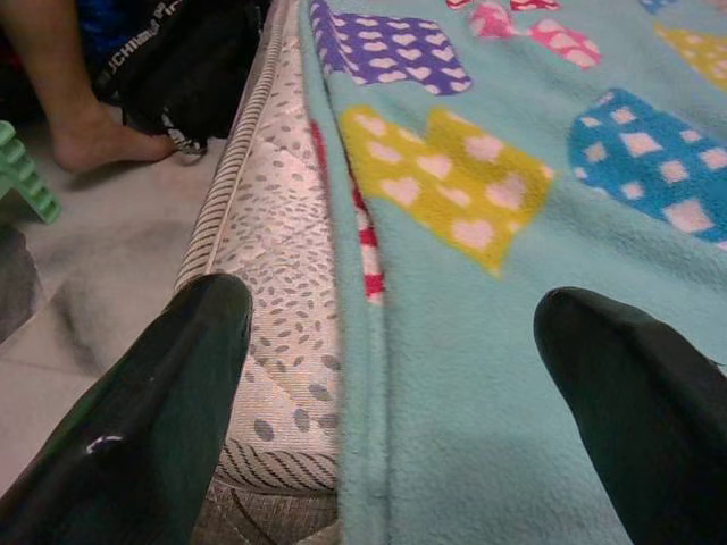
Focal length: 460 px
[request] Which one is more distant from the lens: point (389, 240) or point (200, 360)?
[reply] point (389, 240)
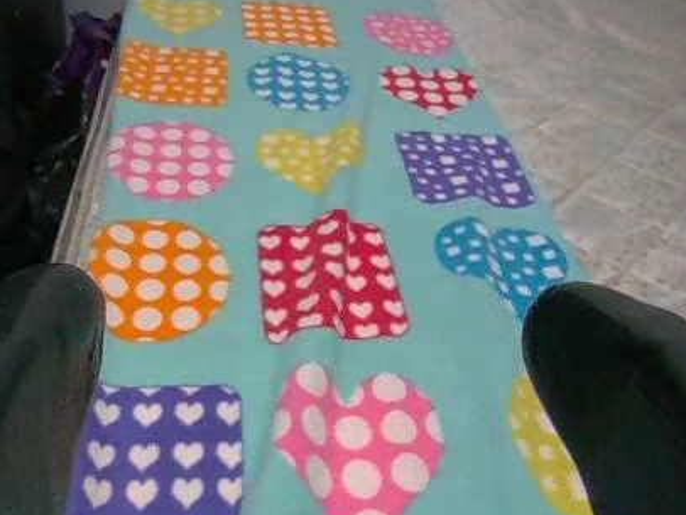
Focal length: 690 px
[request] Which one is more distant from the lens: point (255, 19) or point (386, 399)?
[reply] point (255, 19)
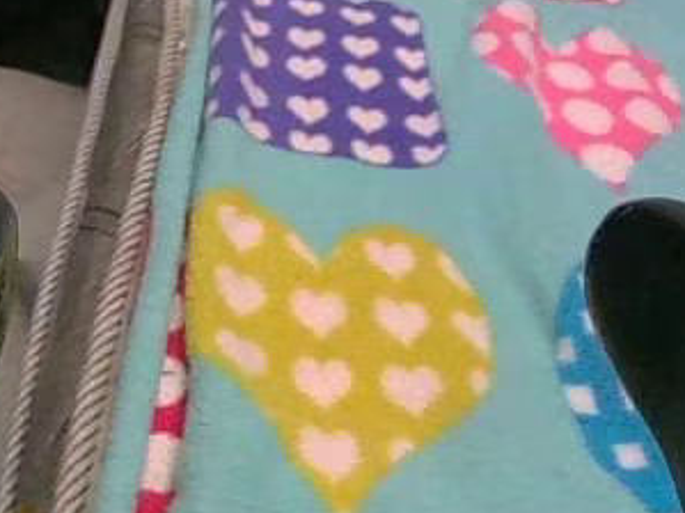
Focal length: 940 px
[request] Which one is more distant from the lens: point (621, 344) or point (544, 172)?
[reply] point (544, 172)
